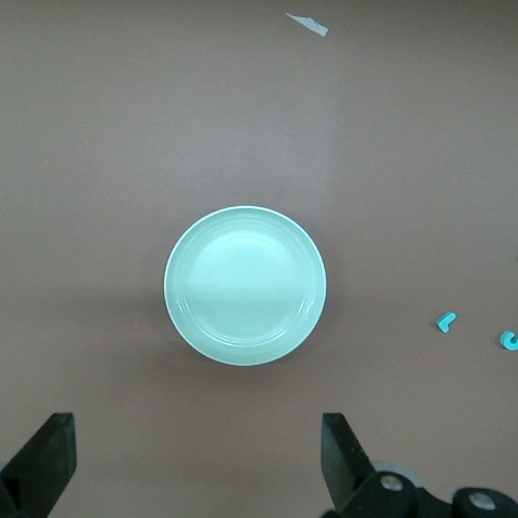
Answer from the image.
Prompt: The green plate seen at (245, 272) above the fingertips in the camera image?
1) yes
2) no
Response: 1

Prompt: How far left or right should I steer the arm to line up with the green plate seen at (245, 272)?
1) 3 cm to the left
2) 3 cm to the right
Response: 2

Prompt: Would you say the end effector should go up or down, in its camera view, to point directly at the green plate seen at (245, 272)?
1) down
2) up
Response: 2

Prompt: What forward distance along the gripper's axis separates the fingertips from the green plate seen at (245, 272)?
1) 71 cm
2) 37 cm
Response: 2

